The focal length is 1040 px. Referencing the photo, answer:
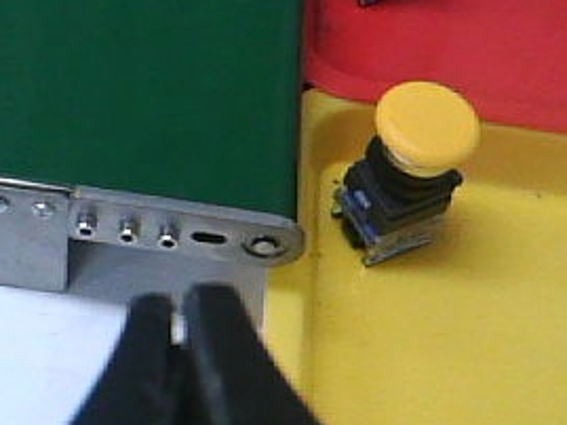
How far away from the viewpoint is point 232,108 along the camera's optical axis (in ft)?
1.238

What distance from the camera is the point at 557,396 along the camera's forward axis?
41.7 cm

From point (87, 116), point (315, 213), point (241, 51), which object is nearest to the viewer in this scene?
point (87, 116)

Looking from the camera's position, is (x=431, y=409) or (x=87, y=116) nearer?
(x=87, y=116)

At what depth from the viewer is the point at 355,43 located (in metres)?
0.497

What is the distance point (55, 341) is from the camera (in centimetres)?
39.2

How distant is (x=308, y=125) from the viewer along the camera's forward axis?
43.5 centimetres

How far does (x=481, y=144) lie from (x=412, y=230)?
0.192ft

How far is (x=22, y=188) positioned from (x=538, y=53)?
0.278m

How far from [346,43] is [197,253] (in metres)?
0.173

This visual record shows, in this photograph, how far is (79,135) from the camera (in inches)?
14.07

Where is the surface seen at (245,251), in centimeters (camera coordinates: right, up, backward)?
(-1.3, -1.3, -36.4)

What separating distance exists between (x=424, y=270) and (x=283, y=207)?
0.327 feet

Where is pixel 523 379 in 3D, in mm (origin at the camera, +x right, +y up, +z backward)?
(90, -62, -418)

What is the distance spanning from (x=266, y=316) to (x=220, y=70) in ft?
0.303

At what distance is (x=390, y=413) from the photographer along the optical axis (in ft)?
1.312

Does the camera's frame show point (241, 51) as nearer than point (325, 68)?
Yes

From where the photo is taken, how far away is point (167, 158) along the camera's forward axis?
0.360 m

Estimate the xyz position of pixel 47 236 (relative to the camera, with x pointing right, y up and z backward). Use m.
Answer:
(-0.084, -0.009, -0.366)

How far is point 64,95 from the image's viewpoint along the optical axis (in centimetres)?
36.5

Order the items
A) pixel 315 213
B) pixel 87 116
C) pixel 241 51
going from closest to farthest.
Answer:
pixel 87 116, pixel 241 51, pixel 315 213

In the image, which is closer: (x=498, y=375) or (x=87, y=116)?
(x=87, y=116)

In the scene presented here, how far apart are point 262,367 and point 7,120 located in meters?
0.279
